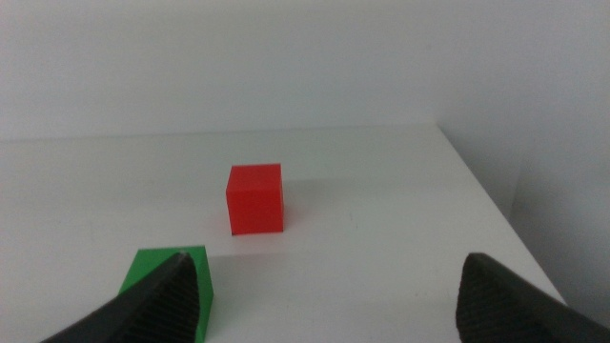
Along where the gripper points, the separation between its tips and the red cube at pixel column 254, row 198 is 25.8cm.
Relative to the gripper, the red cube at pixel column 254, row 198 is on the left.
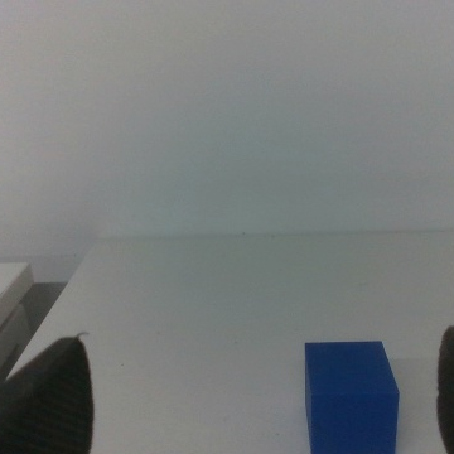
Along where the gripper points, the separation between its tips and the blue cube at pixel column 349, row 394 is 16.2cm.
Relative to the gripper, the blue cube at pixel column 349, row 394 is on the right.
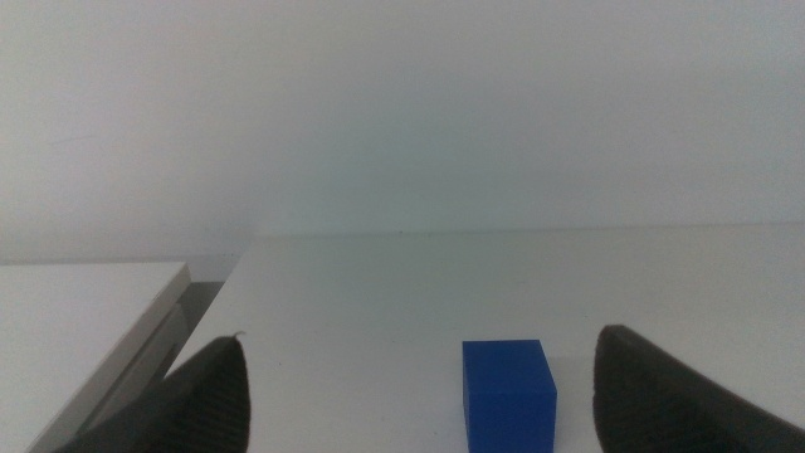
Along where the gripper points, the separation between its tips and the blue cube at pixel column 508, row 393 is 16.2cm.
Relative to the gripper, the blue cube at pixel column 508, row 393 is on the right.
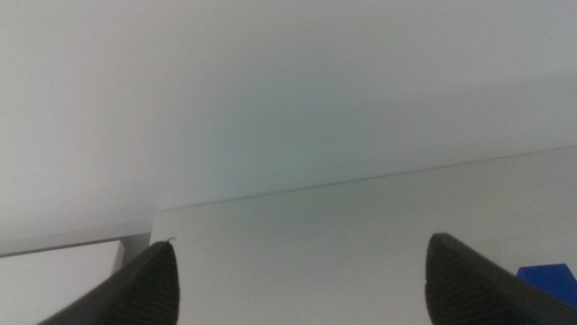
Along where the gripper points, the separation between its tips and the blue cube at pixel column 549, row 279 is 26.0cm.
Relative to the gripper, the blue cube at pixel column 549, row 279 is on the right.
